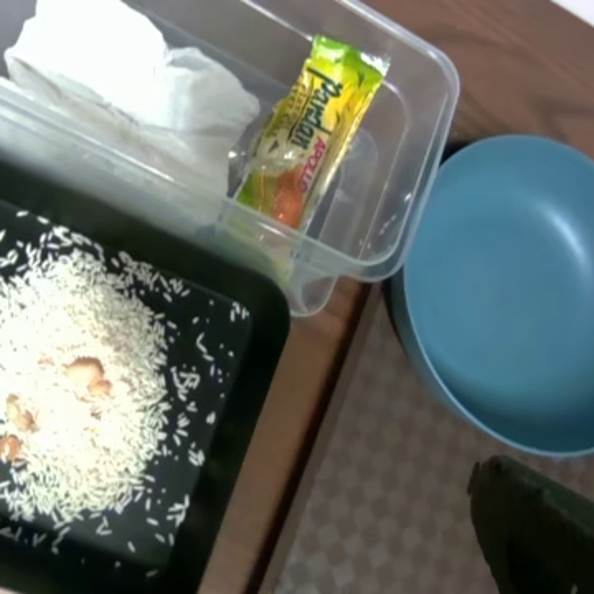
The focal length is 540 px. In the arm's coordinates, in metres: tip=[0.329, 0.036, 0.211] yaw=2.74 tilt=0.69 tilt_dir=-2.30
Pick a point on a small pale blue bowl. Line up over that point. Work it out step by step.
Small pale blue bowl: pixel (533, 294)
Going straight down, the gripper lands at: (119, 429)
Offset right in the picture ~ 0.286 m
Offset up in the picture ~ 0.094 m
Picture right, in the arm's axes = (cos(yaw), sin(yaw)) = (cos(2.74), sin(2.74)) = (-0.920, 0.391)
Picture up, in the arm's axes = (-sin(yaw), cos(yaw)) = (-0.391, -0.920)
Move = offset right * picture right + offset up * picture up = 0.286 * (-0.920, 0.391) + 0.094 * (-0.391, -0.920) = (-0.300, 0.025) m
New position = tip + move = (0.329, 0.036) + (-0.300, 0.025) = (0.029, 0.061) m
Length of the move = sqrt((-0.300)**2 + 0.025**2) = 0.301 m
Already lined up (within 0.02 m)? 0.301 >= 0.02, so no
